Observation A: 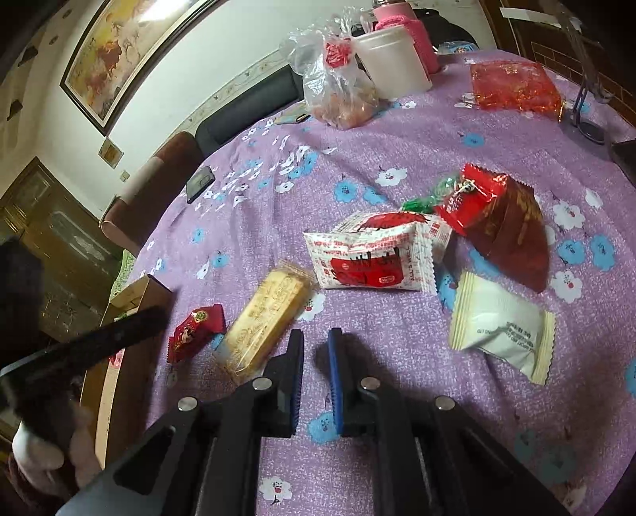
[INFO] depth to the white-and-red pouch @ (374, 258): 0.11 metres
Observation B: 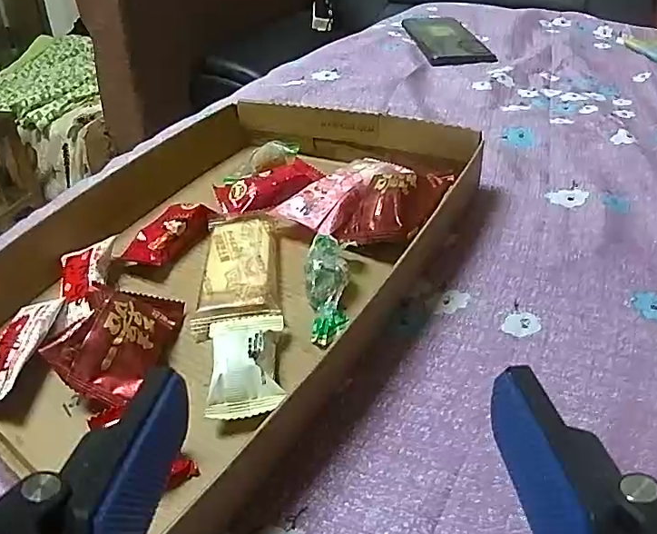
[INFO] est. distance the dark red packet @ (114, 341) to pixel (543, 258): 0.22 metres
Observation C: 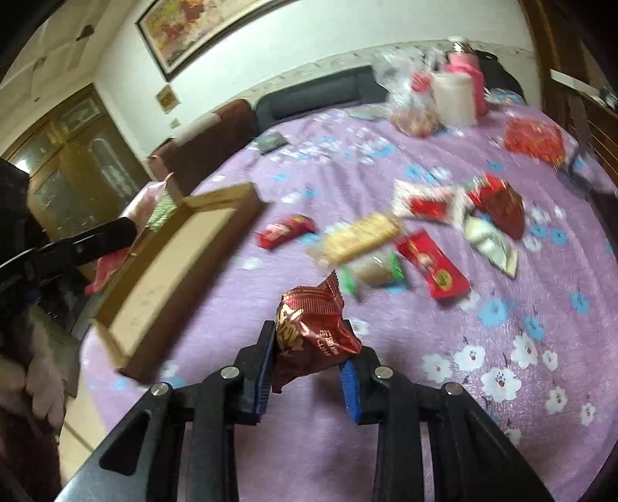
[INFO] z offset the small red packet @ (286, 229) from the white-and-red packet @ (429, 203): 0.06 metres
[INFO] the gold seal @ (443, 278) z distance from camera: 0.15 metres
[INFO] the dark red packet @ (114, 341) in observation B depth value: 0.24 metres
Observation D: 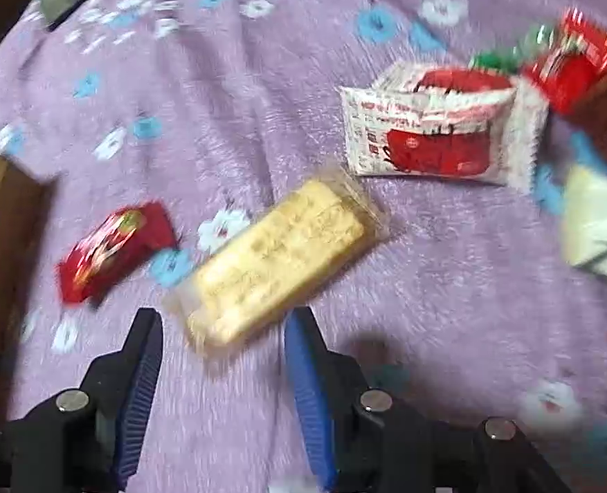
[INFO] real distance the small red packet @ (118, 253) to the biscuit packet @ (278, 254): 0.08 metres
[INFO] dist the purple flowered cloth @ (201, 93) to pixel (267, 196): 0.08 metres
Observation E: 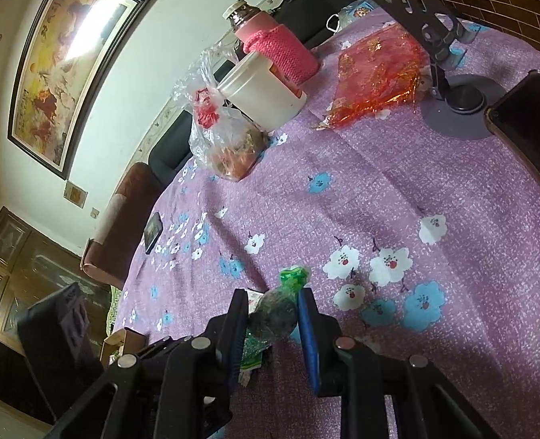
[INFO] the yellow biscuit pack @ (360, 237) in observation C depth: 0.21 metres
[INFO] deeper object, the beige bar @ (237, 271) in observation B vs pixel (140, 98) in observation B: Pixel (140, 98) in observation B
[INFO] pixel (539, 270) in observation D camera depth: 0.13 metres
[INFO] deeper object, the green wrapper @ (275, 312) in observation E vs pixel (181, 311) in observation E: Pixel (181, 311) in observation E
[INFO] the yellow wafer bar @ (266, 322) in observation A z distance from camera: 0.15 metres
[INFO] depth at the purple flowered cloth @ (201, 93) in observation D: 0.22 metres
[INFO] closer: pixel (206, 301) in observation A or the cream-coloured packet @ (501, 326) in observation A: The cream-coloured packet @ (501, 326) in observation A
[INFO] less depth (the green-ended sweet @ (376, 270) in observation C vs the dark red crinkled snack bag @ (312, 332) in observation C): The dark red crinkled snack bag
